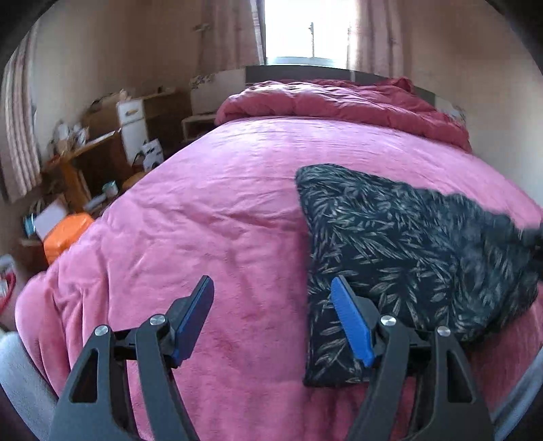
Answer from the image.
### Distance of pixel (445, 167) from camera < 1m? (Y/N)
Y

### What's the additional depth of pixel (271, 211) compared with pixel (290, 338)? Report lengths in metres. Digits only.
0.134

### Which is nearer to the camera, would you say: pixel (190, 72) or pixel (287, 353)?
pixel (287, 353)

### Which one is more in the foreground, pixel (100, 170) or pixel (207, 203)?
pixel (207, 203)

